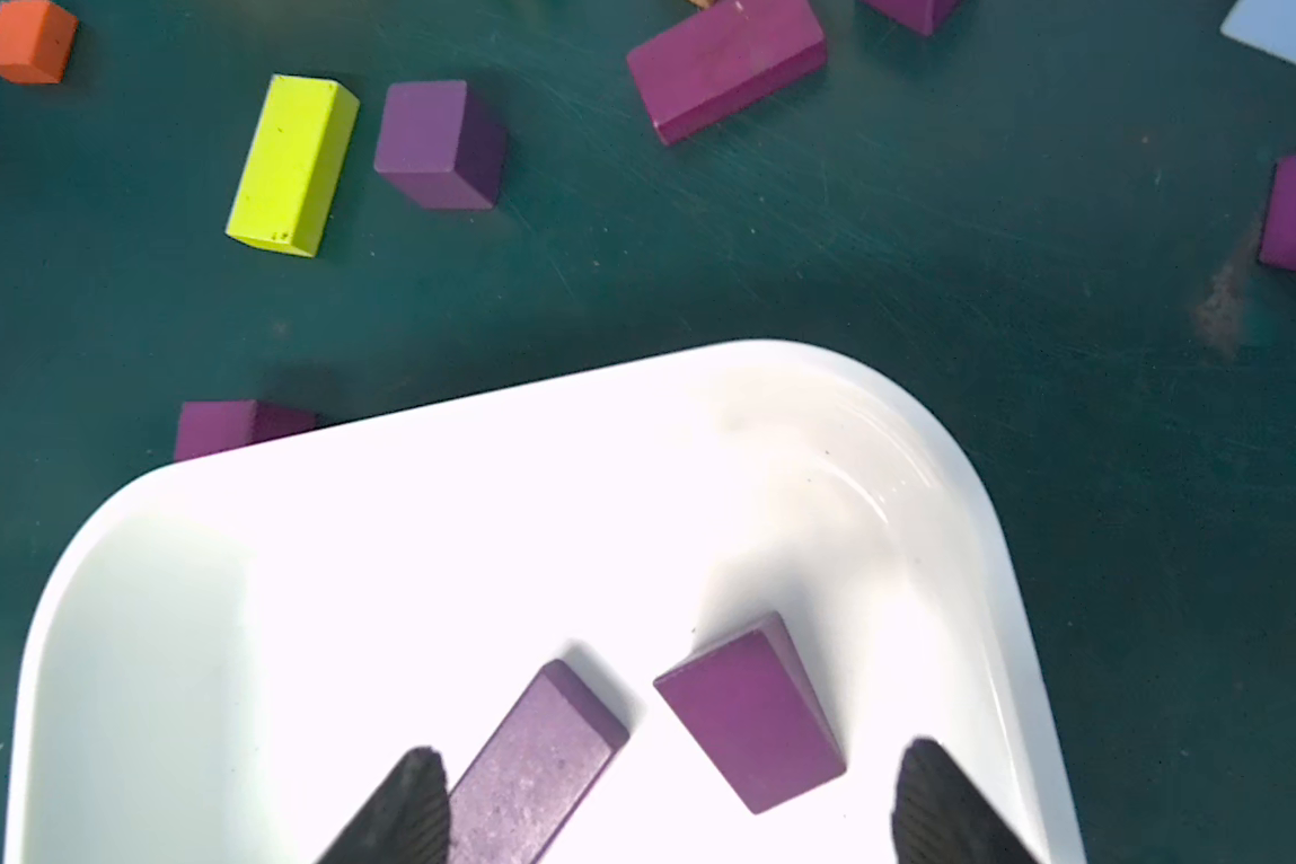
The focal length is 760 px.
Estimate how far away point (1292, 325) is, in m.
0.199
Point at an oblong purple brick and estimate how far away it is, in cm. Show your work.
Location: (748, 44)
Endpoints: (643, 99), (812, 11)
Size in the image = √((812 - 643)² + (99 - 11)²) = 191 px
True size ≈ 5.8 cm
Depth = focal length × true size / size in the image = 760 × 5.8 / 191 = 23.1 cm
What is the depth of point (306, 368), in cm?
27.3
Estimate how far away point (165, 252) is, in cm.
30.0
